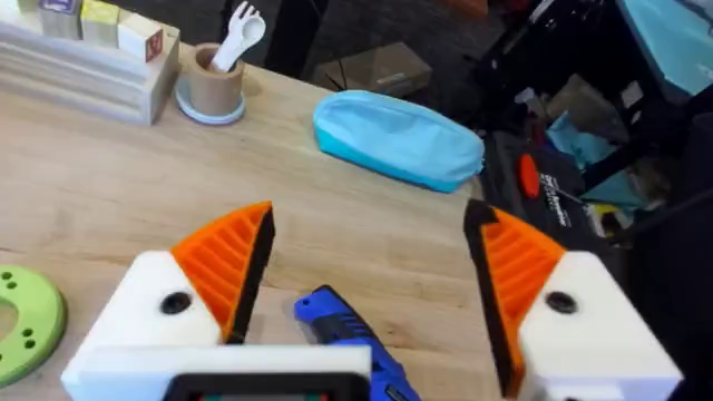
- Point to a light-blue pouch, then give the depth in mm.
- (398,138), 524 millimetres
